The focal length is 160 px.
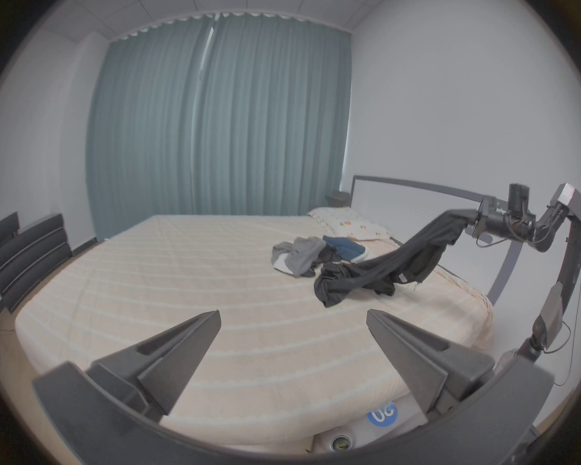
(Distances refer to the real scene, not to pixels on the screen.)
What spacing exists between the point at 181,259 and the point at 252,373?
0.592 meters

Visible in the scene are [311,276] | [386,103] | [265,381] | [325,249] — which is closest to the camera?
[265,381]

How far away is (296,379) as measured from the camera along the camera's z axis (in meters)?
0.262

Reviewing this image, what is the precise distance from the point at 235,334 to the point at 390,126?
160.6 centimetres

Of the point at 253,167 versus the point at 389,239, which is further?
the point at 253,167

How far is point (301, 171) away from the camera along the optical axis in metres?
1.741

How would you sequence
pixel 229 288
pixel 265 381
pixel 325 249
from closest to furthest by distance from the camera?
pixel 265 381
pixel 229 288
pixel 325 249

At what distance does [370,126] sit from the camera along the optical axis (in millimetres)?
1267

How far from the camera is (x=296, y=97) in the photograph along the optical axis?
1432 mm

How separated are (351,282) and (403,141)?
1.121 metres

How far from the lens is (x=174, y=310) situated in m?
0.385

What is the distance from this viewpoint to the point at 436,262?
0.343 meters

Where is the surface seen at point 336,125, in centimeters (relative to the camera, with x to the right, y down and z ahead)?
(53.4, -123.8, 163.2)

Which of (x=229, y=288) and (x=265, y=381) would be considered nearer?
(x=265, y=381)

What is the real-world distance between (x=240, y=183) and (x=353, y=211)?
1192mm

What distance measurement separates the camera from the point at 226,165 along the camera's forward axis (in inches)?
60.87

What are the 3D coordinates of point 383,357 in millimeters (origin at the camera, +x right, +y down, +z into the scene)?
(225, 306, 297)

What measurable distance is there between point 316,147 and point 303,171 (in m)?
0.310

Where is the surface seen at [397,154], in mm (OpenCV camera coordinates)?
(799, -586, 1003)

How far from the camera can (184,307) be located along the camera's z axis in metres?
0.404

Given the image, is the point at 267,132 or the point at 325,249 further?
the point at 267,132

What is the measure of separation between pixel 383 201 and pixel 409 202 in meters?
0.250

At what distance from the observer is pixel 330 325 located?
0.408m
